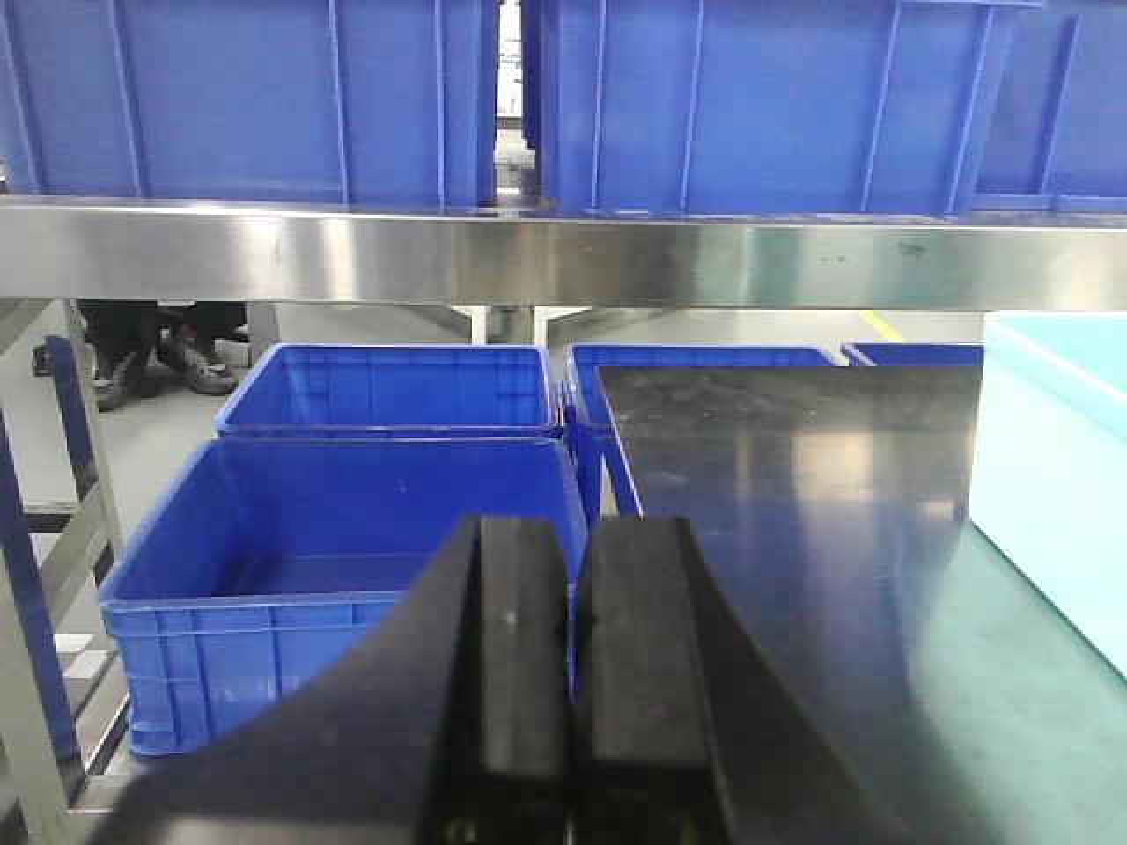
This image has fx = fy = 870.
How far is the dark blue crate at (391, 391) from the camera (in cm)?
115.9
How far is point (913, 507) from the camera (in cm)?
44.6
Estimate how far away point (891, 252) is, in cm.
59.6
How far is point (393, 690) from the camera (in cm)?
7.6
